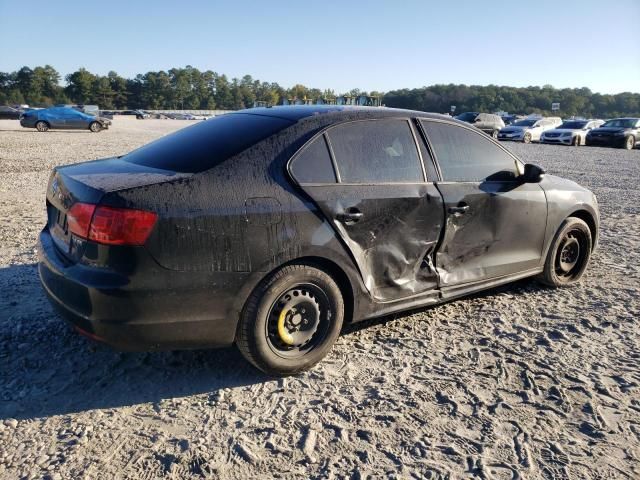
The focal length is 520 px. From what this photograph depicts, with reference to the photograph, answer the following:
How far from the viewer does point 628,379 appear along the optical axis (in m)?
3.19

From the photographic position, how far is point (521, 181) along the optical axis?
13.8 feet

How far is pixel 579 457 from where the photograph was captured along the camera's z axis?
2463 mm

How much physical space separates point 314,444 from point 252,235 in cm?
113

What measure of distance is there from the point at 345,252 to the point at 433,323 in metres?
1.22

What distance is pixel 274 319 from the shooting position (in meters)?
3.04

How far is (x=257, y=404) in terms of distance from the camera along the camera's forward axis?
2869 millimetres

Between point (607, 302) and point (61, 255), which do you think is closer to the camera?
point (61, 255)

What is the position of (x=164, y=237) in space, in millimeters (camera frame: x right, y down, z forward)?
(-801, -13, 2654)

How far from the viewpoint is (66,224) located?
2893mm

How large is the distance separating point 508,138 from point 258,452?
103 ft

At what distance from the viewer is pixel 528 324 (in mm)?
3984

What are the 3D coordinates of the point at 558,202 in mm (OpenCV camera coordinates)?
(2099, -330, 4535)

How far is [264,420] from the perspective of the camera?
272cm

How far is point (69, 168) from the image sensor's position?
3273 millimetres

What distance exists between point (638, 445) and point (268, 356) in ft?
6.45

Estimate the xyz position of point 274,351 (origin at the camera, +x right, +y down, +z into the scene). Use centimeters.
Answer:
(-27, 66, 307)

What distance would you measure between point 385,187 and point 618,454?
1956 millimetres

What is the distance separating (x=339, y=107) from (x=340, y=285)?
4.32 feet

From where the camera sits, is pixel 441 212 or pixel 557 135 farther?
pixel 557 135

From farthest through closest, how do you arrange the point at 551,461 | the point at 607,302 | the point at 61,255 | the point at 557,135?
the point at 557,135 → the point at 607,302 → the point at 61,255 → the point at 551,461

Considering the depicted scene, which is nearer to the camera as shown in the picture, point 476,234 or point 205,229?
point 205,229

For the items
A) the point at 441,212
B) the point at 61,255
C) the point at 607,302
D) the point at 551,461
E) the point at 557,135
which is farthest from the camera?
the point at 557,135
